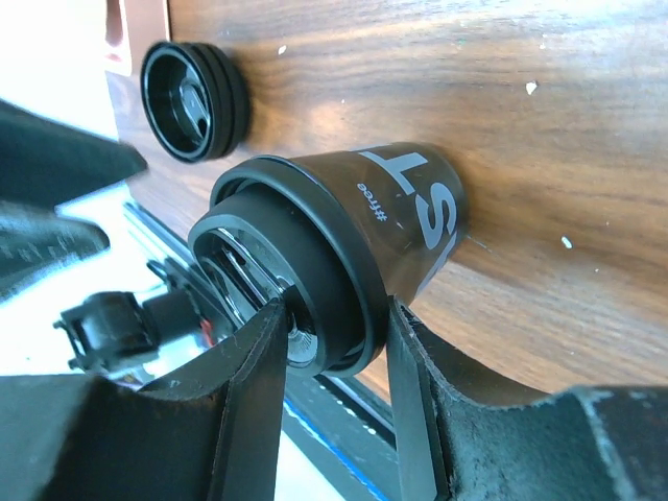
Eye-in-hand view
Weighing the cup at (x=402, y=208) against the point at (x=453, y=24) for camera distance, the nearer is the cup at (x=402, y=208).
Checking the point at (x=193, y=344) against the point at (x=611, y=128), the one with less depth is the point at (x=611, y=128).
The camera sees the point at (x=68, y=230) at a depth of 13 cm.
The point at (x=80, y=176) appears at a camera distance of 17 cm.
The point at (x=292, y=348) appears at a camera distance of 14 cm.
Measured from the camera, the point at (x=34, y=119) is 16 cm away.
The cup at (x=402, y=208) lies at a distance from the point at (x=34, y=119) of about 15 cm.
